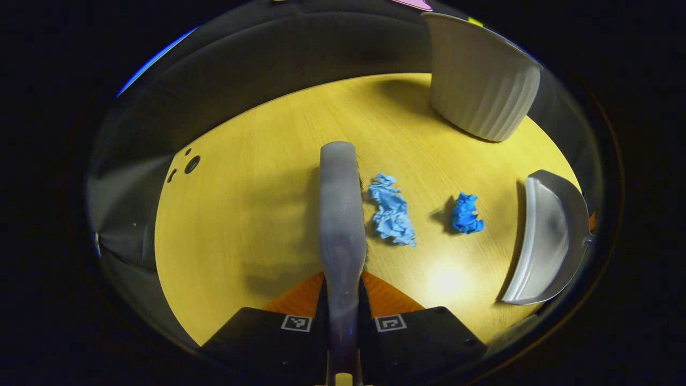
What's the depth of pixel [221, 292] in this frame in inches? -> Roughly 6.0 in from the viewpoint.
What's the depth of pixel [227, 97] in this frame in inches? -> Roughly 8.8 in from the viewpoint.
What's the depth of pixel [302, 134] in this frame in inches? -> Roughly 9.7 in from the viewpoint.
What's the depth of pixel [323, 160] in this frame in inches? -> Roughly 6.4 in from the viewpoint.
